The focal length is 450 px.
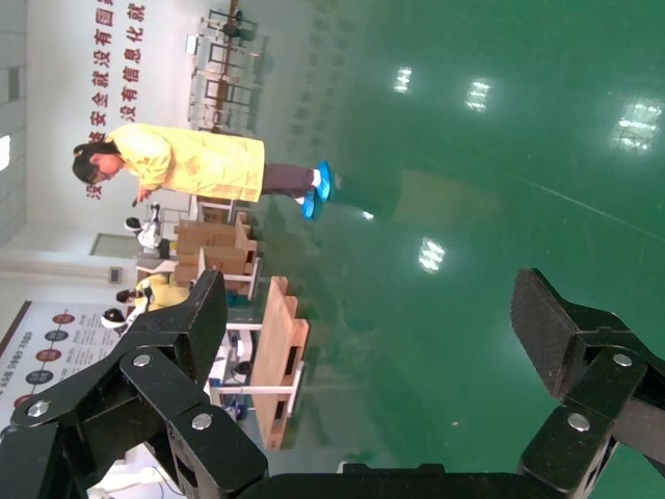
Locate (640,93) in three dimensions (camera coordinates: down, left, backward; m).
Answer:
(-0.141, -0.277, -0.398)

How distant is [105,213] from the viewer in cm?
522.7

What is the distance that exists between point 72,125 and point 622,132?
215.39 inches

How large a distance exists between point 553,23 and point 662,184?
0.770ft

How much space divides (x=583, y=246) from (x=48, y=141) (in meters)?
5.61

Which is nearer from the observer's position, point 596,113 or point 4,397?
point 596,113

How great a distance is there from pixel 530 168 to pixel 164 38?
4.93 metres

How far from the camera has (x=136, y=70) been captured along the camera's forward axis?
467.6cm

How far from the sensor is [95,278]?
193.16 inches

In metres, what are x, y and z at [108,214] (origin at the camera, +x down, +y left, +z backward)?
(-0.399, 2.568, -5.236)

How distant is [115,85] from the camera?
472.0cm

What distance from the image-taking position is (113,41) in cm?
455.9

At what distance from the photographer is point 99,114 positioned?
189.47 inches

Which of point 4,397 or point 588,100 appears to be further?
point 4,397

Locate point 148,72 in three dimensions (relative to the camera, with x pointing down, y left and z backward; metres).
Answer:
(-1.831, 1.902, -4.710)

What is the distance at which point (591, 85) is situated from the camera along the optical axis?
0.45m

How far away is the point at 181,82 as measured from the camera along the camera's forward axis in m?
4.71

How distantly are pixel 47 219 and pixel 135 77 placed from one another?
6.343ft

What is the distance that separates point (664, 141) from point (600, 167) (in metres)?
0.06

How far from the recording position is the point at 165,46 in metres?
4.60
